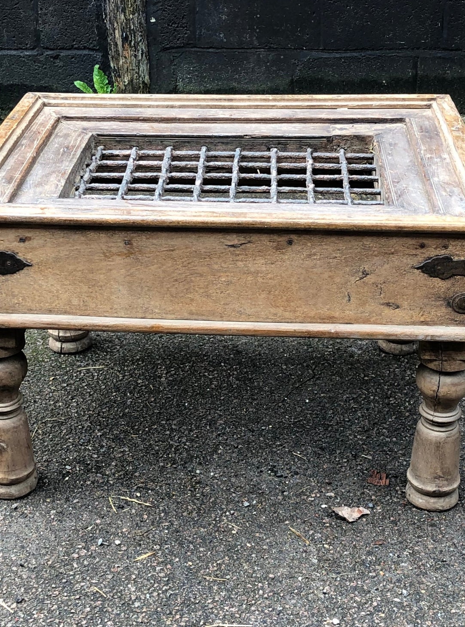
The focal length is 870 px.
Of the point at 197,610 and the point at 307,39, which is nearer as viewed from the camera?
the point at 197,610

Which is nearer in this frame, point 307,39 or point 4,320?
point 4,320

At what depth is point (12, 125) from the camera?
95.9 inches

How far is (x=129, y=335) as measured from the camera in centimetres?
311

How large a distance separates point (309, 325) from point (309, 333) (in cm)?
2

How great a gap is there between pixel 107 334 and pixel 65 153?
3.06 ft

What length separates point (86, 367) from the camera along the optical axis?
2.91 m

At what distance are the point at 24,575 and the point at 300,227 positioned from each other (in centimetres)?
105

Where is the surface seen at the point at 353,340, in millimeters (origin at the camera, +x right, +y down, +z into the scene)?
(435, 97, 3136)

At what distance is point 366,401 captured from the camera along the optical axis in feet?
8.97

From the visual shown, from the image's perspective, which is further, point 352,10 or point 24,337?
point 352,10

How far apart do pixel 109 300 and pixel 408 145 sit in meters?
0.95

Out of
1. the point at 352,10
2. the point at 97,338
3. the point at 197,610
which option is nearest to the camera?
the point at 197,610

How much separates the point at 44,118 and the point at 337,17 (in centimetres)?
249

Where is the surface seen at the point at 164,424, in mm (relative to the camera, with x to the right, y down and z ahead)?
(-205, 335, 2638)

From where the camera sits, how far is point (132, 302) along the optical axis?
2077 millimetres

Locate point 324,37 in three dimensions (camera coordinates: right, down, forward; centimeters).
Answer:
(49, -148, 459)

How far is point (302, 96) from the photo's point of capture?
2.73 m

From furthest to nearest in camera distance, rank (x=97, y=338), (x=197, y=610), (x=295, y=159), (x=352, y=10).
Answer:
(x=352, y=10), (x=97, y=338), (x=295, y=159), (x=197, y=610)

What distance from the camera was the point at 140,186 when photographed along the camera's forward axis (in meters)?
2.28

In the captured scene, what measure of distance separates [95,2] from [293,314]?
3.13 meters

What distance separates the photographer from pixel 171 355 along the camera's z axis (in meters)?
2.98

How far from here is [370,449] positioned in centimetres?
252
